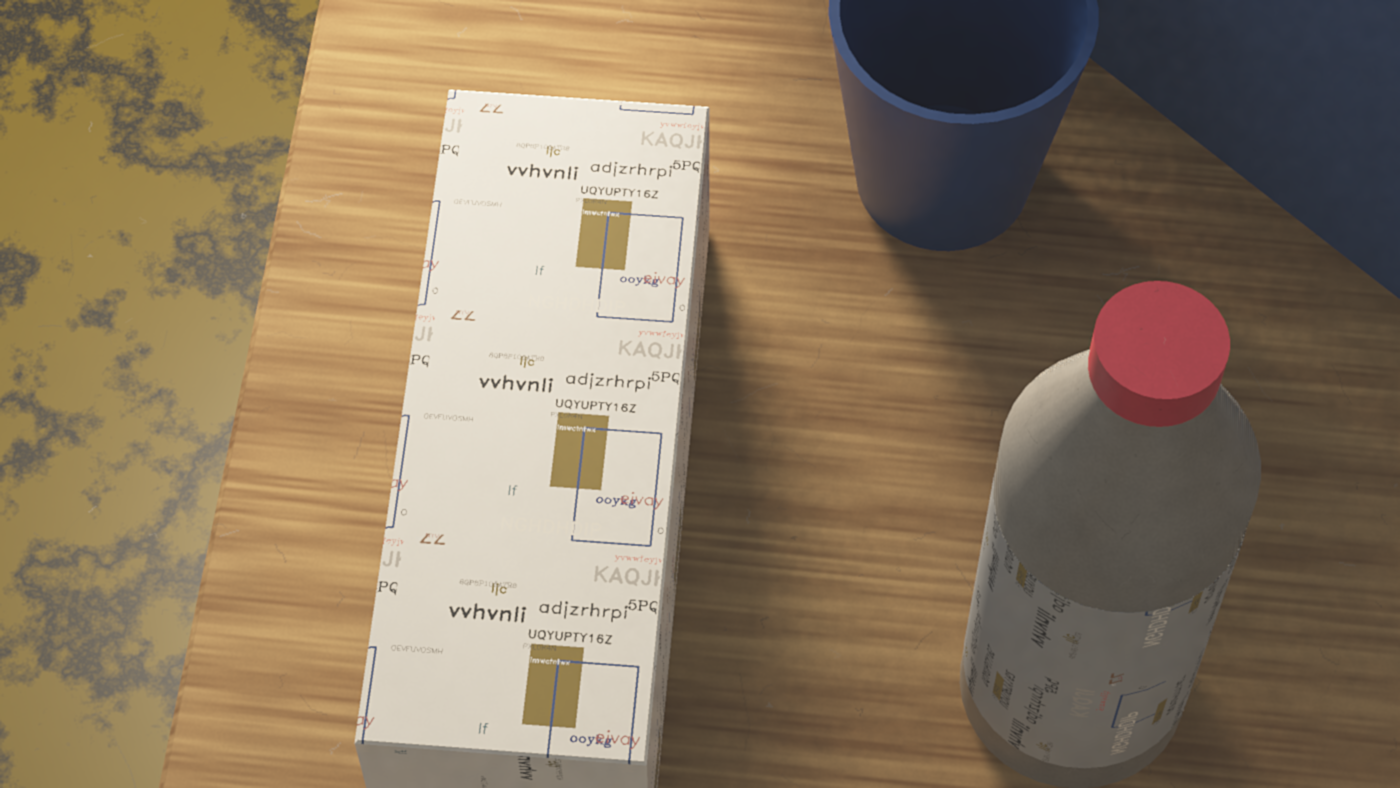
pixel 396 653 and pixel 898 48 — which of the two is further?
pixel 898 48

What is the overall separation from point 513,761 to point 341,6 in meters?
0.290

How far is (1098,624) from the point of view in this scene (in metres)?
0.743

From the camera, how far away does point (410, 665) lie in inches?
30.79

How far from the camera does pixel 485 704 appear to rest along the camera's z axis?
777 mm

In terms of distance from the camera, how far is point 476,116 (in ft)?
2.827

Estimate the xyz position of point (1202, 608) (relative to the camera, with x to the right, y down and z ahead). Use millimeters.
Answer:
(122, 52, 751)

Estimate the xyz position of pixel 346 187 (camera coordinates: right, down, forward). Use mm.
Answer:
(-106, -62, 929)

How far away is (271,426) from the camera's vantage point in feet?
2.919

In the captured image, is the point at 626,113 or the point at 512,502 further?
the point at 626,113

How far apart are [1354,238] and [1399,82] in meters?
0.078

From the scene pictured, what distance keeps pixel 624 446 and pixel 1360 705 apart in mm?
216

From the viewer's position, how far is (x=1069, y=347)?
2.958ft

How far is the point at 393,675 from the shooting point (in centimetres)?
78.1

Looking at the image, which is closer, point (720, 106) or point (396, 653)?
point (396, 653)

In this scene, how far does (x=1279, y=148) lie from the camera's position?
90.4 cm

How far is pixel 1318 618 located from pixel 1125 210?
0.141 meters
